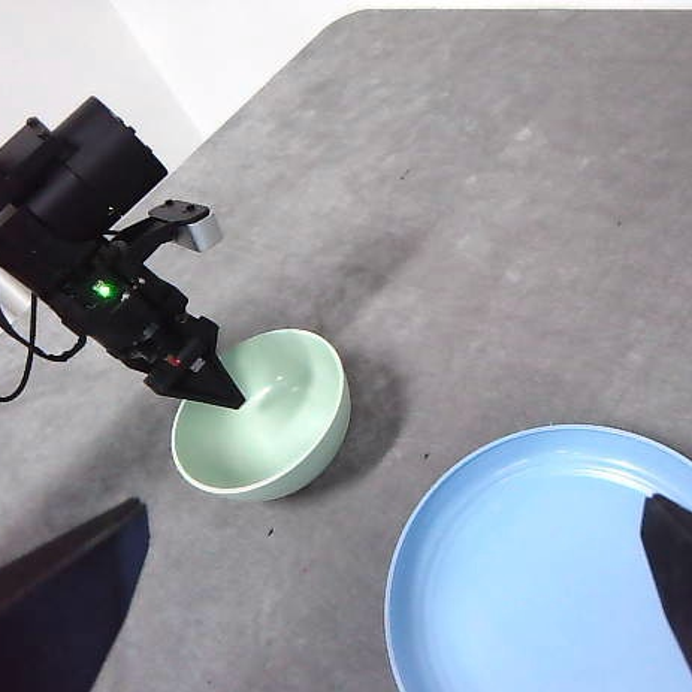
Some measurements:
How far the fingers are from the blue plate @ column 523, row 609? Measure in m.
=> 0.286
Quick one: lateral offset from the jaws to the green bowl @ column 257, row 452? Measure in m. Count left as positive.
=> +0.106
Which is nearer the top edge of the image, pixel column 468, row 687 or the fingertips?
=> the fingertips
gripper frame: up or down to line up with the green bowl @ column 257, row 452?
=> down
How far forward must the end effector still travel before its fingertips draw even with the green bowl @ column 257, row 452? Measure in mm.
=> 355
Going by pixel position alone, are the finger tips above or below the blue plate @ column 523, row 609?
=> above
